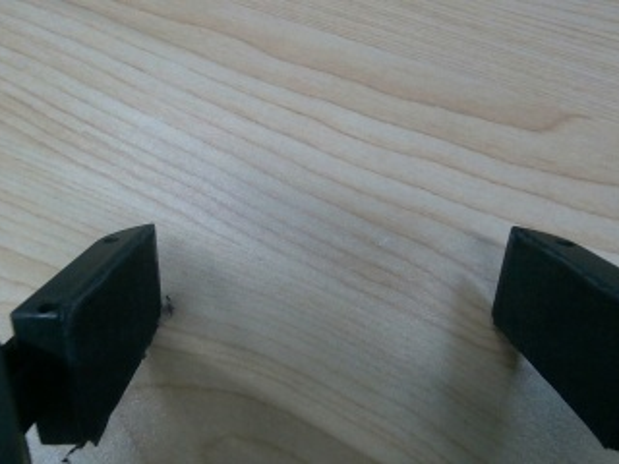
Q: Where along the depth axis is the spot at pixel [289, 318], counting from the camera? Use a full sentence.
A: In camera coordinates, the spot at pixel [289, 318] has a depth of 10.1 cm.
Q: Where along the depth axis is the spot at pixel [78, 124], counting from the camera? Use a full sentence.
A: In camera coordinates, the spot at pixel [78, 124] has a depth of 12.5 cm.
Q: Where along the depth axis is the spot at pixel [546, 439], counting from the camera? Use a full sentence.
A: In camera coordinates, the spot at pixel [546, 439] has a depth of 9.4 cm.
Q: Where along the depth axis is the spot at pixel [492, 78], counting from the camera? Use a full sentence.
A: In camera coordinates, the spot at pixel [492, 78] has a depth of 14.0 cm.
